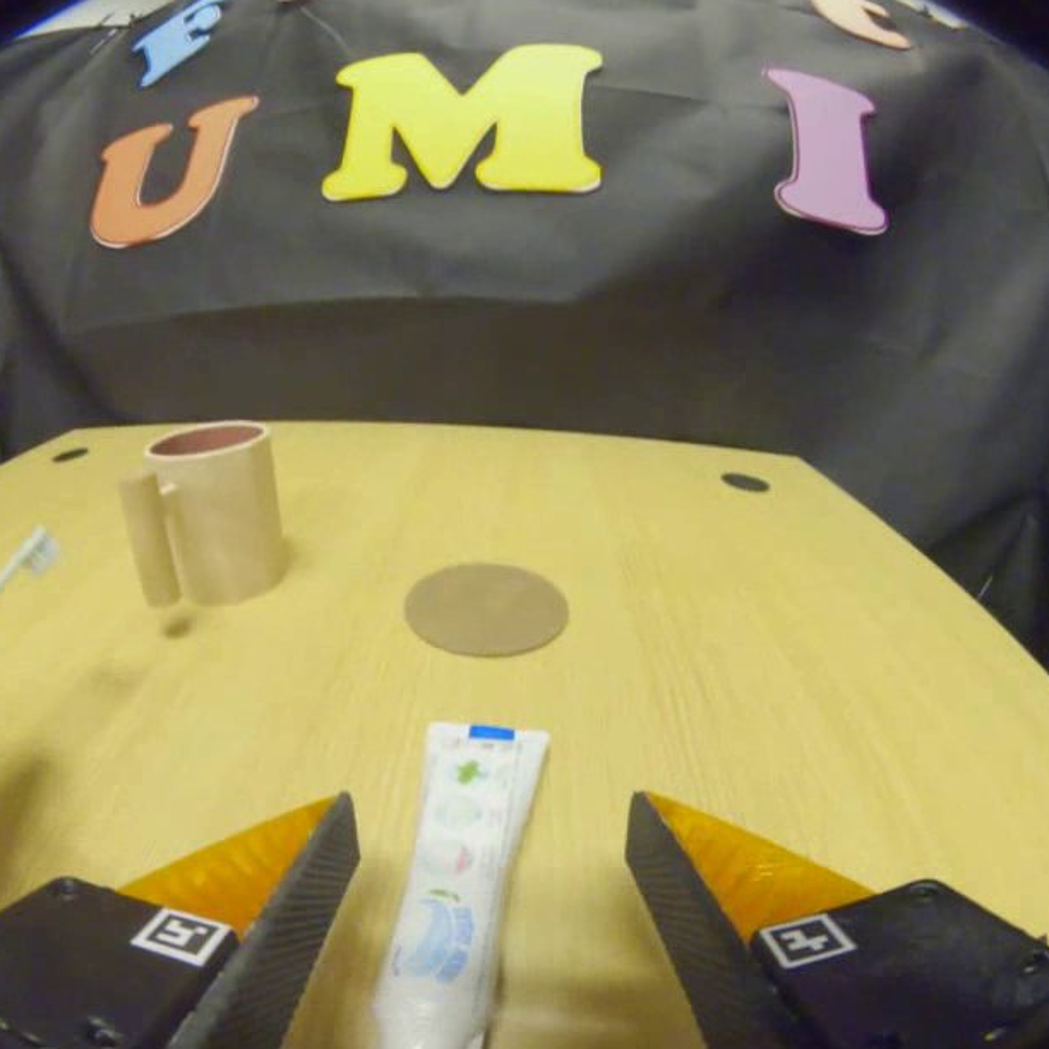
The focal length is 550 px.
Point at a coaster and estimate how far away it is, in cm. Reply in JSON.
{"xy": [487, 609], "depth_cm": 29.1}
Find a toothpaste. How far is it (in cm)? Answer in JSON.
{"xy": [479, 760], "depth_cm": 18.7}
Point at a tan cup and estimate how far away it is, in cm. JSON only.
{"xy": [204, 528], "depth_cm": 25.5}
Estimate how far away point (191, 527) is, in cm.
25.2
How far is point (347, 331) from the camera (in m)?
0.565
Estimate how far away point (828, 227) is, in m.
0.428
